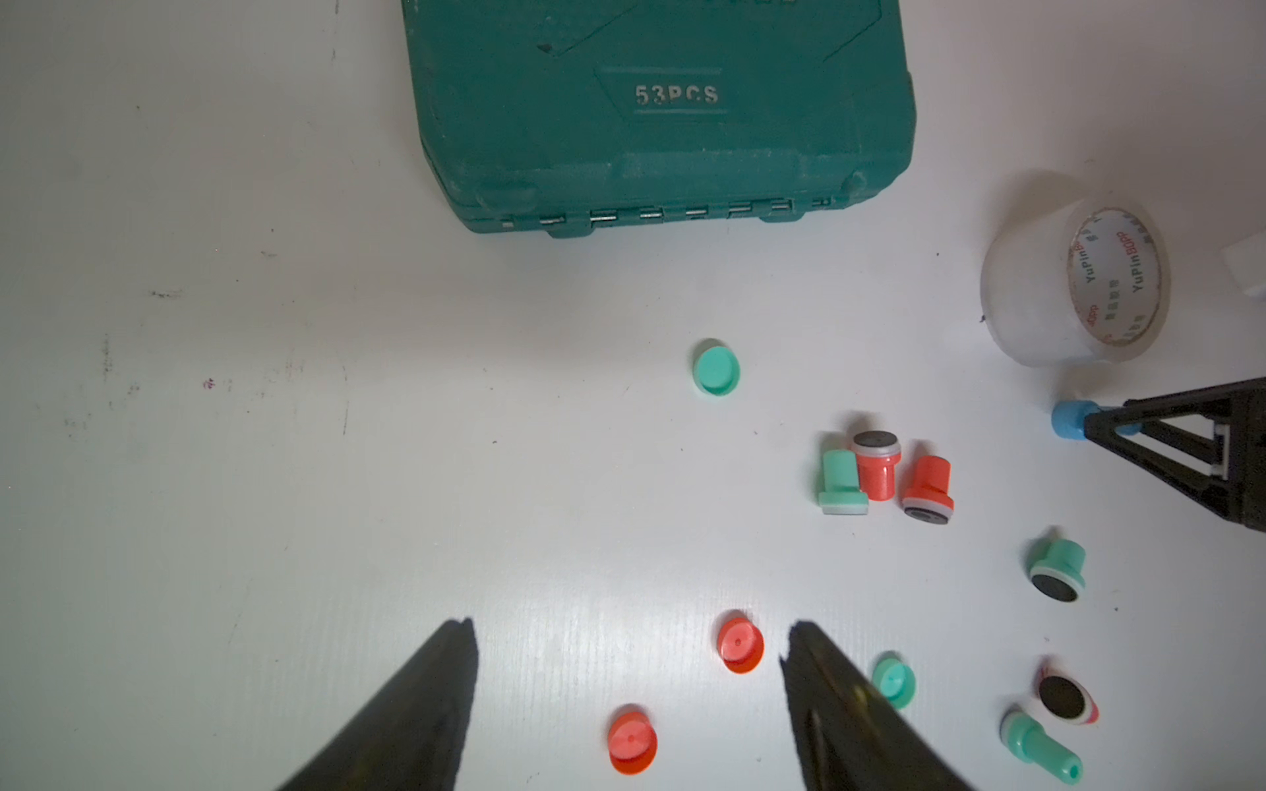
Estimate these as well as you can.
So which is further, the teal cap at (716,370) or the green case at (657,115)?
the teal cap
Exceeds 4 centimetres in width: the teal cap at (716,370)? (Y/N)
N
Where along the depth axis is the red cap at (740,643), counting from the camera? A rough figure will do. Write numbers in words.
twenty-five centimetres
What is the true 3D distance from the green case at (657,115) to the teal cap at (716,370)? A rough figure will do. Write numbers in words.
twelve centimetres
